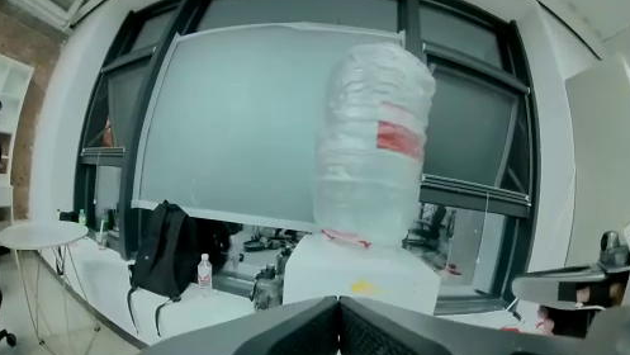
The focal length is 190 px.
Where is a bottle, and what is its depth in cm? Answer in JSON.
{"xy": [370, 146], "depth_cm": 34.3}
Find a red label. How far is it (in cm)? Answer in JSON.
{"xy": [398, 138], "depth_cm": 35.1}
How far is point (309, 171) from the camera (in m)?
0.953
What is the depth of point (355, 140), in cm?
34.7
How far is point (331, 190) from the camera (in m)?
0.372
